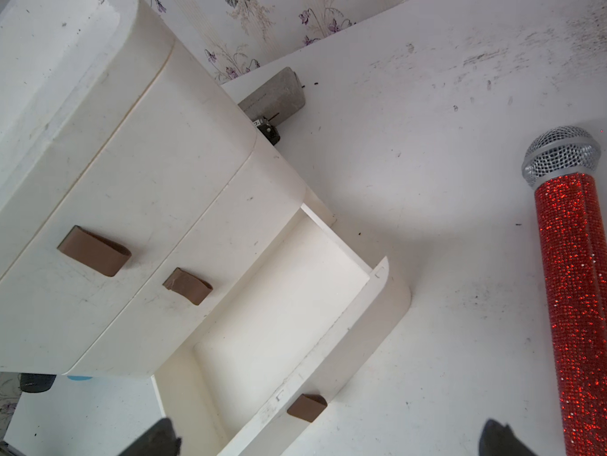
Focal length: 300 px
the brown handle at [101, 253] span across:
0.023 m.
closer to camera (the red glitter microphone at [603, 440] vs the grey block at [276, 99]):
The red glitter microphone.
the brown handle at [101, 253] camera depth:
0.208 m.
